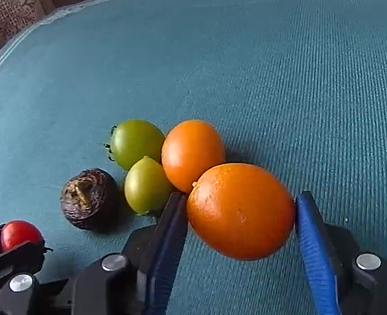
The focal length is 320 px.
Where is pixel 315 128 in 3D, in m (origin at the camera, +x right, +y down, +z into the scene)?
(0.076, -0.017, 0.190)

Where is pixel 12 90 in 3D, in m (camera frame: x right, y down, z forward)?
(-0.236, -0.077, 0.361)

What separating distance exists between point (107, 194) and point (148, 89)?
0.375 ft

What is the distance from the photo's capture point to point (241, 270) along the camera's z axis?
0.151 m

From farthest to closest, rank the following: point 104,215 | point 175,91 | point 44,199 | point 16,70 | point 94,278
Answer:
point 16,70 > point 175,91 > point 44,199 > point 104,215 > point 94,278

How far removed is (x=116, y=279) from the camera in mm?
77

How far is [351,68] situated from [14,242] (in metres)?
0.255

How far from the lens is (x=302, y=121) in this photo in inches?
7.73

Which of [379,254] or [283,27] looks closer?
[379,254]

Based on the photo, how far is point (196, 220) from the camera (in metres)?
0.118

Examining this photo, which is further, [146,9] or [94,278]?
[146,9]

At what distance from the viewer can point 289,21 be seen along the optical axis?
278mm

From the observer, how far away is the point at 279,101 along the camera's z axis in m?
0.214

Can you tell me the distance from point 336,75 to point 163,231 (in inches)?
7.13

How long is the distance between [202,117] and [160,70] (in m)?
0.083

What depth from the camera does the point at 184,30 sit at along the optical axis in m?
0.322

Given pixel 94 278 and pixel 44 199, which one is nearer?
pixel 94 278

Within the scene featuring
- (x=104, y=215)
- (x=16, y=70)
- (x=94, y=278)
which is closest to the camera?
(x=94, y=278)

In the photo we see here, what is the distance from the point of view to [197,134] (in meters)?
0.173

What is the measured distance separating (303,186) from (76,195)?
0.132 m

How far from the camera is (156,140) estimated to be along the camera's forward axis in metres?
0.196

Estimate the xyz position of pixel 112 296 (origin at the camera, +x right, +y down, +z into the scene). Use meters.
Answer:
(-0.020, 0.034, 0.071)

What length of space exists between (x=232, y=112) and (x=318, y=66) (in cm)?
7.6
